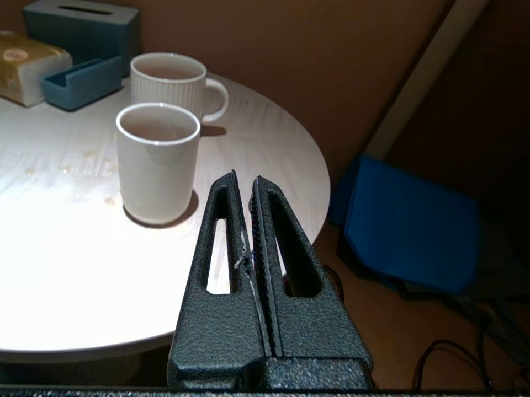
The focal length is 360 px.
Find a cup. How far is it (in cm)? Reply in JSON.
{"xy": [171, 81], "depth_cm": 39.9}
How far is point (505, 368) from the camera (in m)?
0.637
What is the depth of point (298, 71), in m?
0.737
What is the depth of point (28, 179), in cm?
39.1
